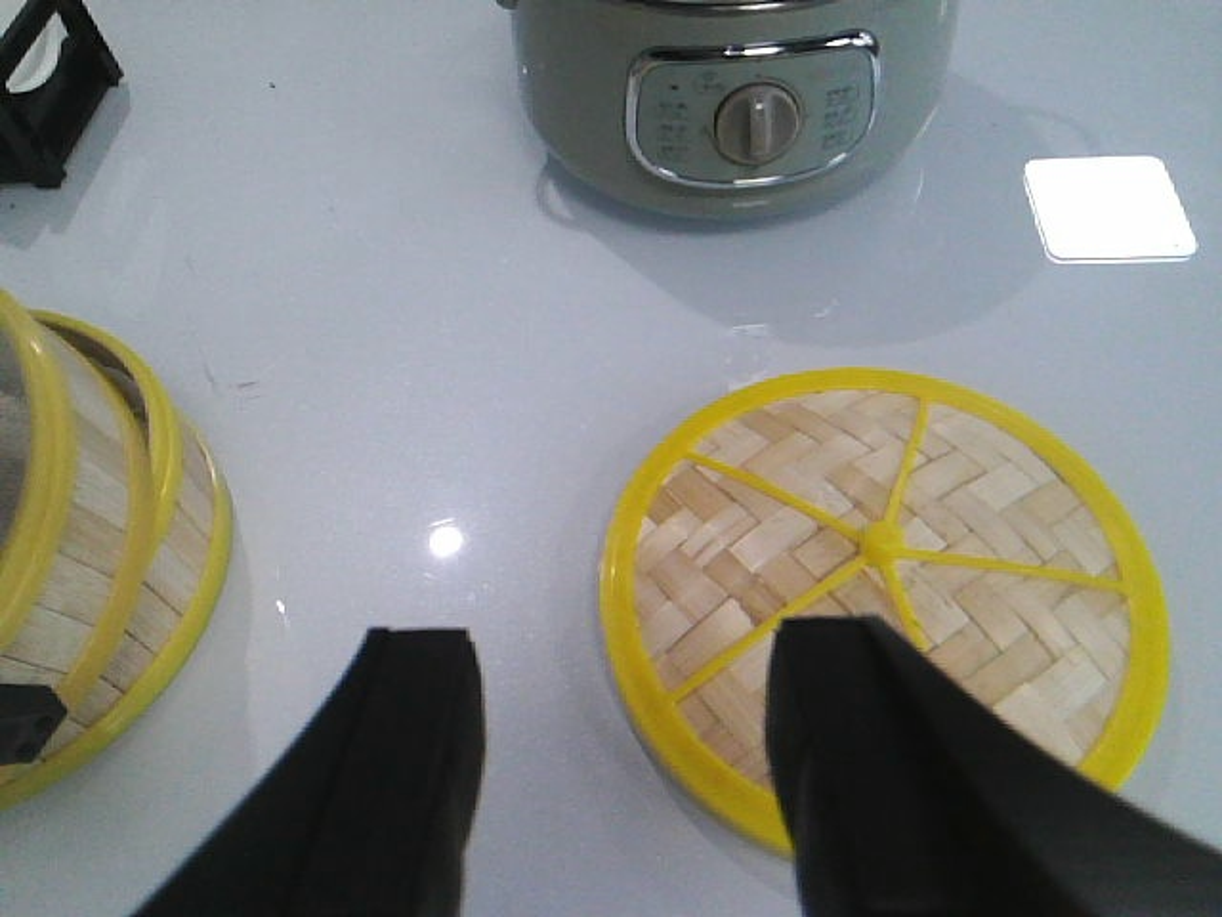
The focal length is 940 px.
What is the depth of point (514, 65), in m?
0.637
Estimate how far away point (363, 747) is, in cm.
8.3
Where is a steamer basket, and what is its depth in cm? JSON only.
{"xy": [193, 516], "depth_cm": 40.0}
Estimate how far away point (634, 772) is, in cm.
36.3
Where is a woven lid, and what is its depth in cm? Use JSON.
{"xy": [902, 497], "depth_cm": 38.3}
